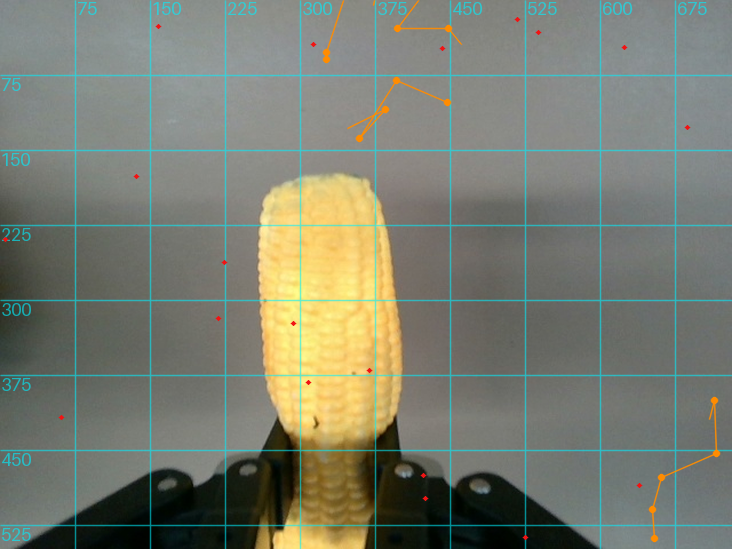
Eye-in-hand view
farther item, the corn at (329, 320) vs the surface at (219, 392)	surface at (219, 392)
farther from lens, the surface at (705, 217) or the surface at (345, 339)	surface at (705, 217)
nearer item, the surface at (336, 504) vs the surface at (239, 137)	surface at (336, 504)
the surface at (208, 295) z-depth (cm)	32.8
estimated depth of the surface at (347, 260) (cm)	12.9
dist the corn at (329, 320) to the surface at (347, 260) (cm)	1.8
